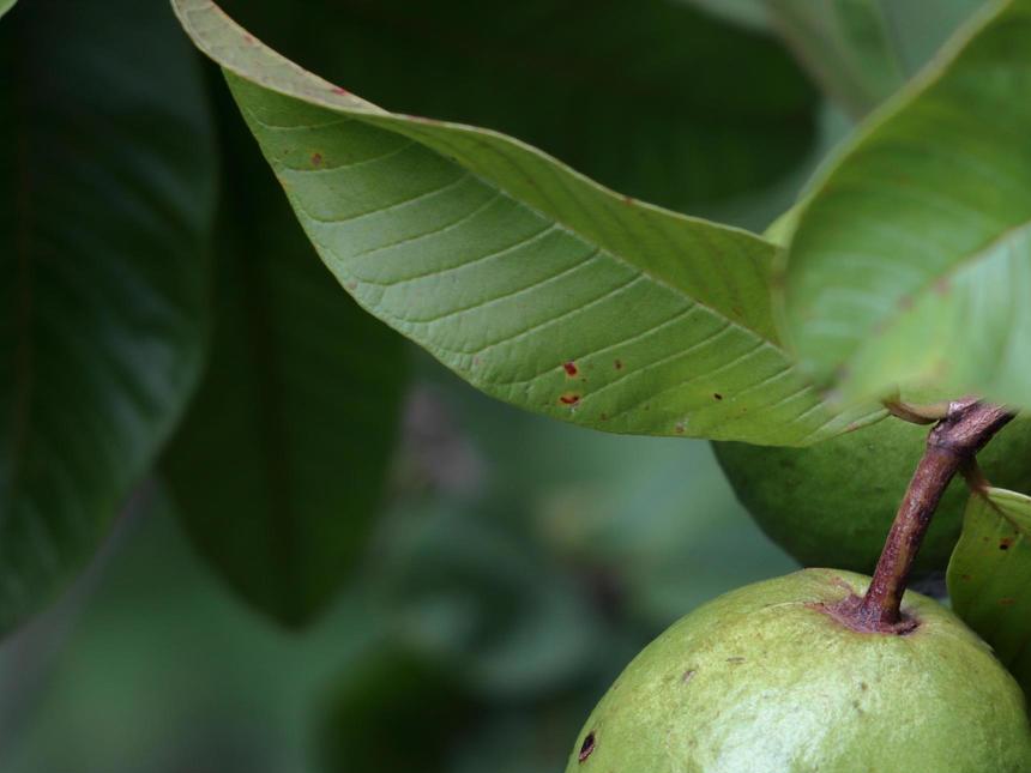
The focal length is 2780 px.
Say how far the brown woody stem @ (921, 511) is from the large green leaf @ (282, 409). Roughly is fine. Write numbers in words.
Answer:
one hundred eighty-six millimetres
Would you say the brown woody stem @ (921, 511) is behind point (115, 418), depth-wise, from the camera's view? Answer yes or no.
Answer:
no
What is the depth value of point (507, 50)? Roughly is fine. Write numbers in words.
Answer:
four hundred sixty-nine millimetres
Estimate the camera's range to the large green leaf @ (282, 409). Roughly is fine. Write numbers in words.
Answer:
four hundred seventy-six millimetres
